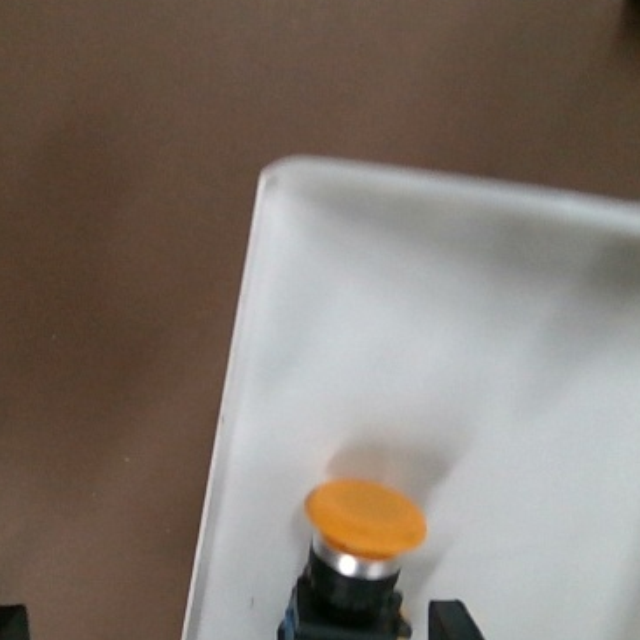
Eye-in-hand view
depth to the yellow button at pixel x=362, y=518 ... 21.6 cm
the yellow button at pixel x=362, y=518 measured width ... 3.9 cm
